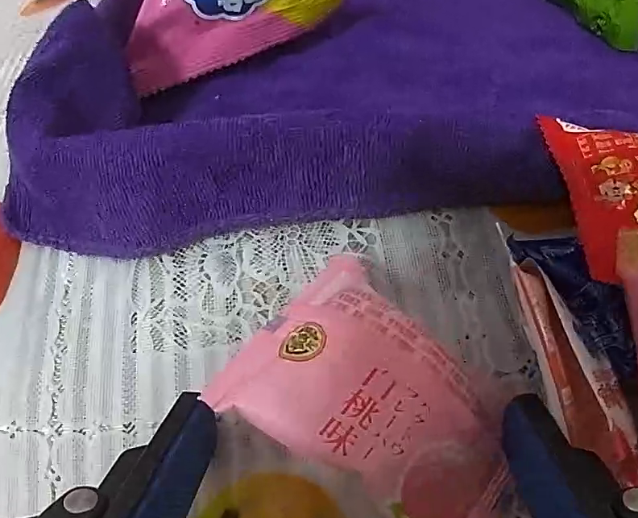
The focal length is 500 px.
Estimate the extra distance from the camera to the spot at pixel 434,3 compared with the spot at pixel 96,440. approximately 0.113 m
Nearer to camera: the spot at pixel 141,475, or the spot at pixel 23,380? the spot at pixel 141,475
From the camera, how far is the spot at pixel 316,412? approximately 0.107 m
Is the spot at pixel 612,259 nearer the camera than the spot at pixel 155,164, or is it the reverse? the spot at pixel 612,259
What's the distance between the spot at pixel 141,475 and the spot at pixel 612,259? approximately 0.109 m
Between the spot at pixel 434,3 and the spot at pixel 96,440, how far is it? approximately 0.246 m
